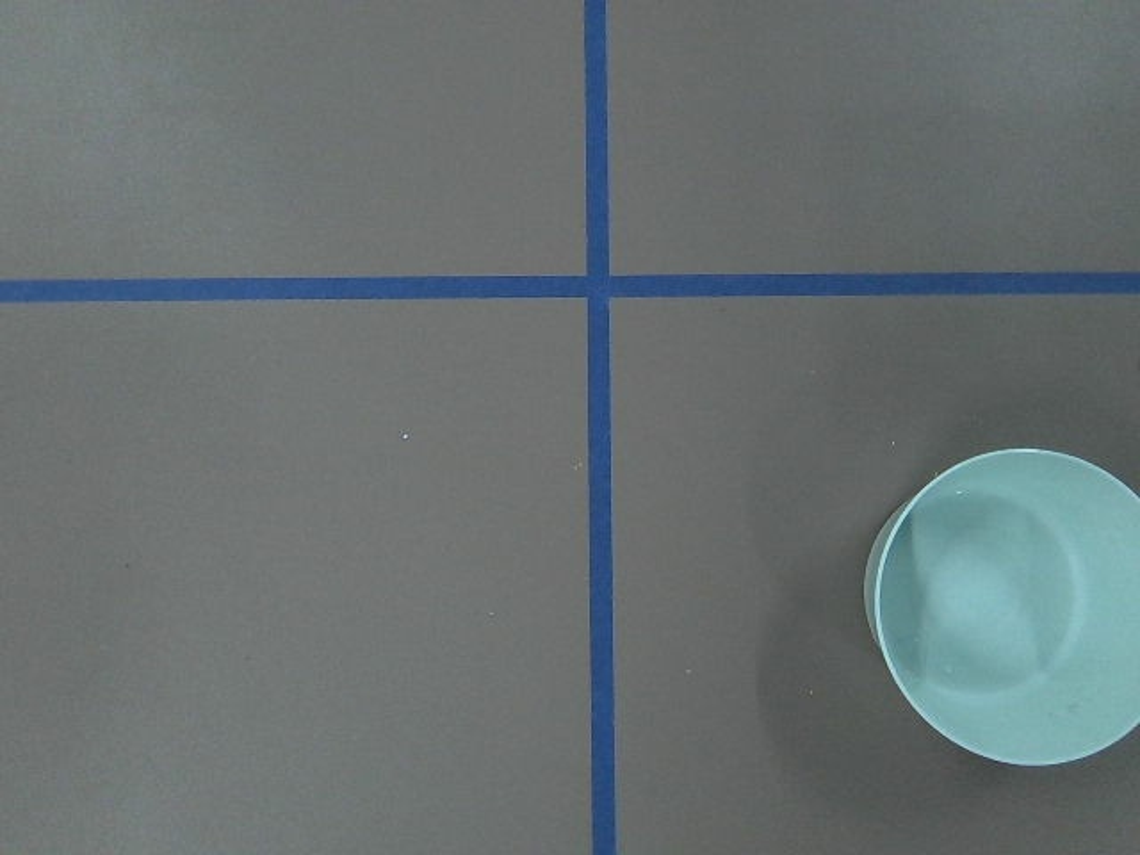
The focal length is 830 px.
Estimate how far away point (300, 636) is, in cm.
36.6
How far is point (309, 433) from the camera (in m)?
0.372
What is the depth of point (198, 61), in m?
0.384
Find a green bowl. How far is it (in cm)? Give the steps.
Position in the image: (1003, 583)
Edge pixels: (1001, 451), (1001, 761)
Size in pixels = 761 - 451 = 310 px
Real size ≈ 12.2 cm
Distance from the camera = focal length × real size / size in pixels = 830 × 12.2 / 310 = 32.7 cm
